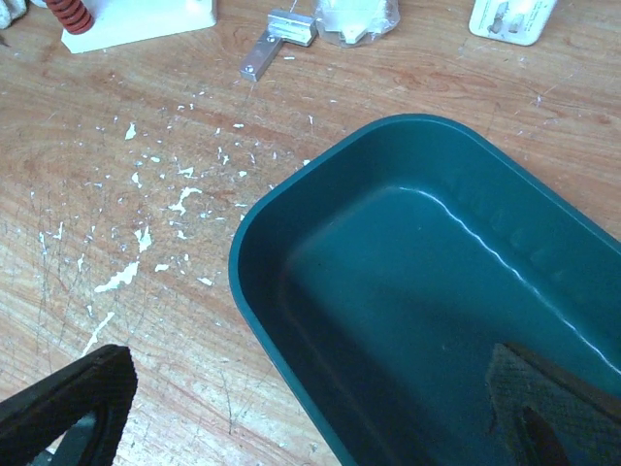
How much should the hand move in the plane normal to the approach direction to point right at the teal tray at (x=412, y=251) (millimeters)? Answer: Move the gripper 68 mm to the right and 55 mm down.
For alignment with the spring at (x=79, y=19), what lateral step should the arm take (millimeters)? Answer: That's 235 mm to the left.
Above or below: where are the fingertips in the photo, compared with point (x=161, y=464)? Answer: The fingertips appear above point (x=161, y=464) in the photo.
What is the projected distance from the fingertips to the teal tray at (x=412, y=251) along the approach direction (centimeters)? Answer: Still 15.2 cm.
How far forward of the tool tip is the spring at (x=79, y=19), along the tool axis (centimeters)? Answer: Around 35.1 cm to go.
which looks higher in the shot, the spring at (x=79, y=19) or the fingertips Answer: In the shot, the spring at (x=79, y=19) appears higher than the fingertips.
